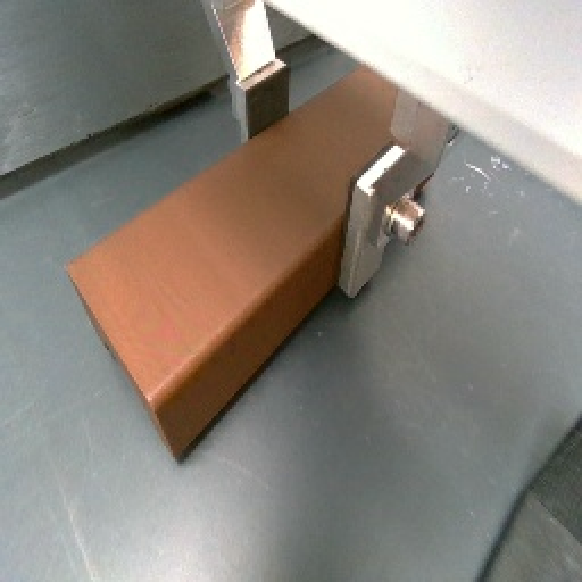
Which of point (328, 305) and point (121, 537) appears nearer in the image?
point (121, 537)

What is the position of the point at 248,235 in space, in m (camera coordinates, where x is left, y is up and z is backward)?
(0.012, 0.015, -0.122)

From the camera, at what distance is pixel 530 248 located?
0.159 m

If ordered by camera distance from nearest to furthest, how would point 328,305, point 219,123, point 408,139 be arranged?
1. point 408,139
2. point 328,305
3. point 219,123

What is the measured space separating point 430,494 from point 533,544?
26mm

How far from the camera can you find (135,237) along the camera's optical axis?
0.121m

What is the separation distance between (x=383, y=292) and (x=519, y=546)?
7.5 cm

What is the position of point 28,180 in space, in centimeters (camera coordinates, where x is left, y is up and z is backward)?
(12.3, 4.1, -16.9)

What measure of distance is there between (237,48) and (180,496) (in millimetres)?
124

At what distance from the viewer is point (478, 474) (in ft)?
0.359

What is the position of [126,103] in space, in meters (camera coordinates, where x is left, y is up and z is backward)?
(0.083, 0.075, -0.185)

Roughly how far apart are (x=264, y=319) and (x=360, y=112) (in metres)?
0.098

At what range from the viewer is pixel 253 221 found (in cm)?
12.6

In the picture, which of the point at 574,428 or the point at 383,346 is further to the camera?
the point at 383,346

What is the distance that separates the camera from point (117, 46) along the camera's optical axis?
0.182 meters

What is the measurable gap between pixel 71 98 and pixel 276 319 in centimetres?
13.8

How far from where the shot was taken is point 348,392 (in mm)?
122

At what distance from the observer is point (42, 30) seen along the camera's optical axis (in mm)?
166

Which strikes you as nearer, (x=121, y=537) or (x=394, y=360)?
(x=121, y=537)

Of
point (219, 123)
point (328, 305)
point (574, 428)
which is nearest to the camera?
point (574, 428)

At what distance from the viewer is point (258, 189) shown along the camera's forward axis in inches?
5.32

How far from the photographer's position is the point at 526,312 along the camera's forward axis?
14.1 cm
